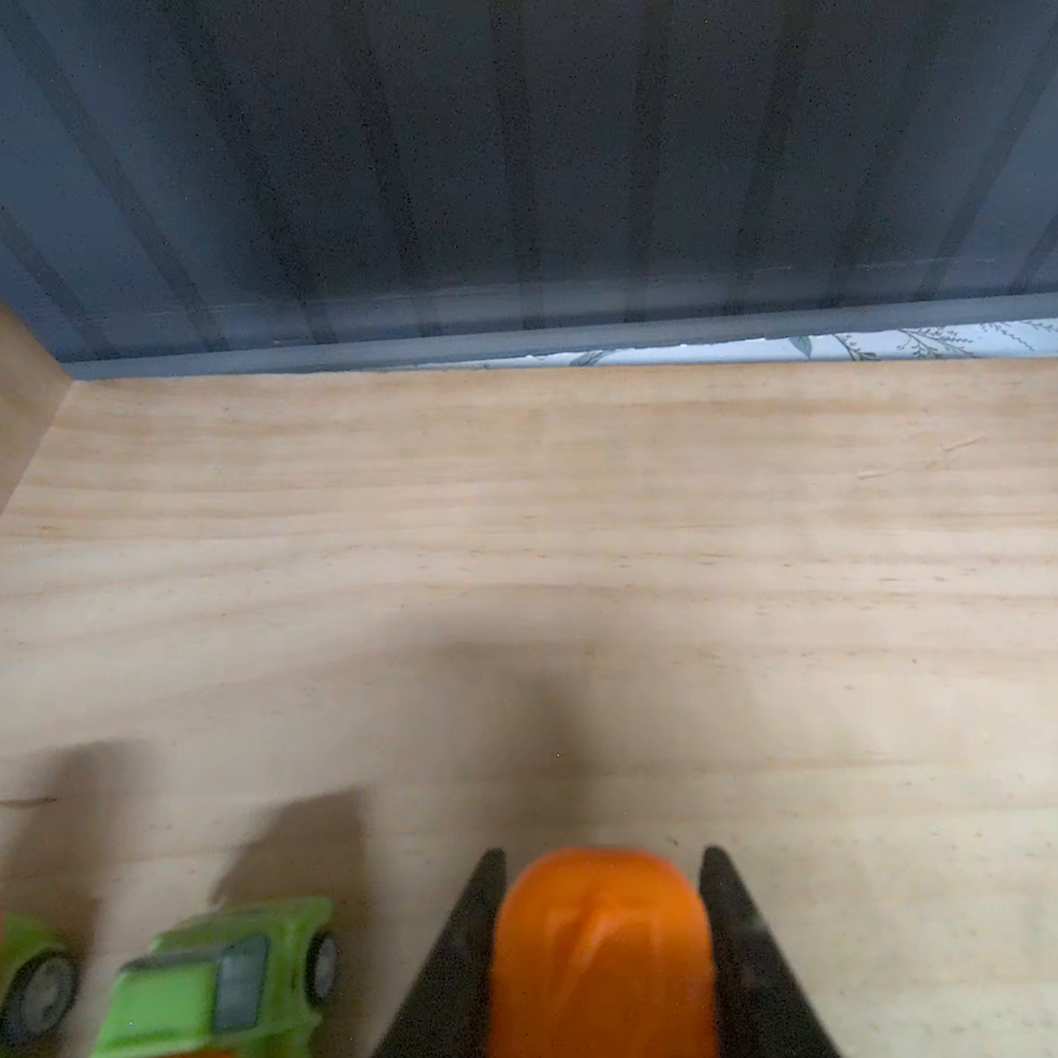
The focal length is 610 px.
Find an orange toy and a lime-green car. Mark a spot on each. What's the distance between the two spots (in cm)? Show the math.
Orange toy: at (603, 954), depth ≈ 7.1 cm
Lime-green car: at (227, 995), depth ≈ 9.4 cm
Difference in the image plane ≈ 6.3 cm
Depth difference = 9.4 - 7.1 = 2.3 cm
Distance = √(difference in the image plane² + depth difference²) = √(6.3² + 2.3²) = 6.7 cm
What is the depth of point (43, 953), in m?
0.114
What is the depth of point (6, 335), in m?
0.175
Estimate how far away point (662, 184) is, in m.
0.281
